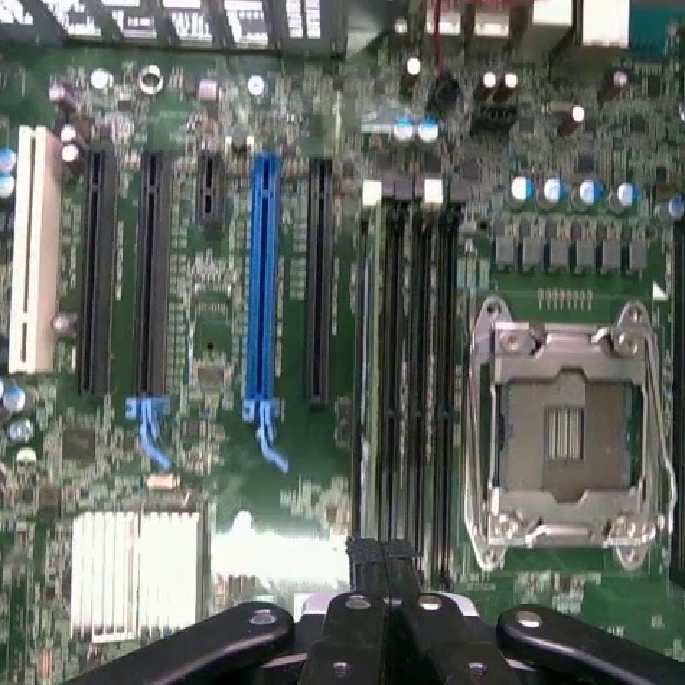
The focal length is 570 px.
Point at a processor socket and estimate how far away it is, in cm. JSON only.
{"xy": [564, 397], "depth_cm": 21.6}
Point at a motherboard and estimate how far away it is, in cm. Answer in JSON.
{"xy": [449, 302], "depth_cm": 21.6}
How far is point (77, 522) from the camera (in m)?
0.20
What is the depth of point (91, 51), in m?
0.21
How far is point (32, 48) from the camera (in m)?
0.21
